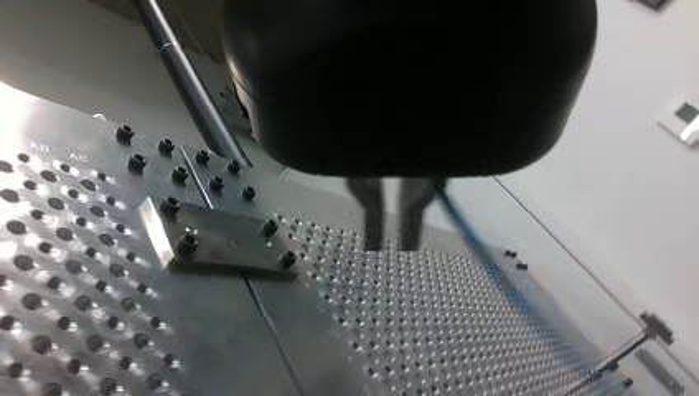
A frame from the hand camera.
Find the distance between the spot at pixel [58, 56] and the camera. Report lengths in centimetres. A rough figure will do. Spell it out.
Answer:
One hundred sixty-eight centimetres.
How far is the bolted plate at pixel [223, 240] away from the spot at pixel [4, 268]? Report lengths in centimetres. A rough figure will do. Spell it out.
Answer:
Twelve centimetres.
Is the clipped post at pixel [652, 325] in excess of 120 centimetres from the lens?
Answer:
No.
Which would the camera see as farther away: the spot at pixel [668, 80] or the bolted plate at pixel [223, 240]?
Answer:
The spot at pixel [668, 80].
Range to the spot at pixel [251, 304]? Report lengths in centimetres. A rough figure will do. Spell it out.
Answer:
Twenty-nine centimetres.
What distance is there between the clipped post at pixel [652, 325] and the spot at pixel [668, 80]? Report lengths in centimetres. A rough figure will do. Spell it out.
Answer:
One hundred eight centimetres.
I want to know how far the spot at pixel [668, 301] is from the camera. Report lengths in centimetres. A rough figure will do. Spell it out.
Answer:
One hundred twenty-five centimetres.
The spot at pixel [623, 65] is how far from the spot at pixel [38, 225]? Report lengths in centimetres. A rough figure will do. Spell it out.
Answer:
One hundred sixty-five centimetres.
